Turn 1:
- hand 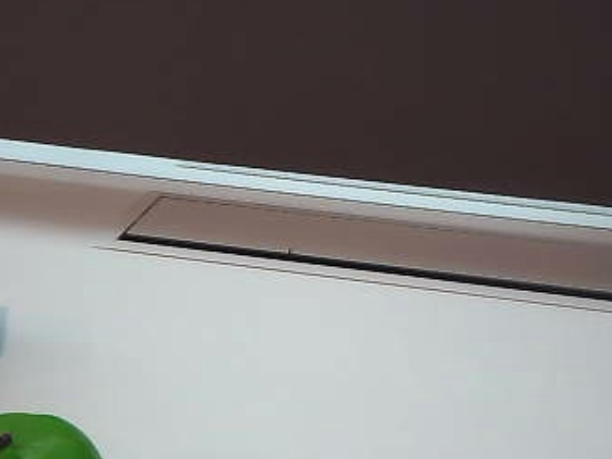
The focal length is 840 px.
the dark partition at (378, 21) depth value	24.6in
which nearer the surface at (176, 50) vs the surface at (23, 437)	the surface at (23, 437)
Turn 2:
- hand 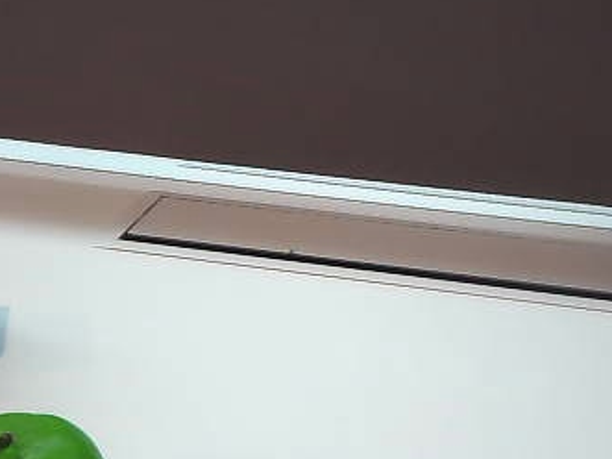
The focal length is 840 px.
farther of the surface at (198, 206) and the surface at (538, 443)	the surface at (198, 206)
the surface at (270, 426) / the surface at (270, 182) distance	13.4in
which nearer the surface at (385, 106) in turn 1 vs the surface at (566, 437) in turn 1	the surface at (566, 437) in turn 1
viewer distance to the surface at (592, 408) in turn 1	16.8in
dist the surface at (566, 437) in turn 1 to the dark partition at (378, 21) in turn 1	13.5in
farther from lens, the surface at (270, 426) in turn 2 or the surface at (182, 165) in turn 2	the surface at (182, 165) in turn 2
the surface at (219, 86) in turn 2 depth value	26.2in
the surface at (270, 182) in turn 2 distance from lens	28.0in
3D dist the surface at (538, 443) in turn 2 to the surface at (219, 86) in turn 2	15.3in
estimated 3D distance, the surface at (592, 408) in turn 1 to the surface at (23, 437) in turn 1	11.3in
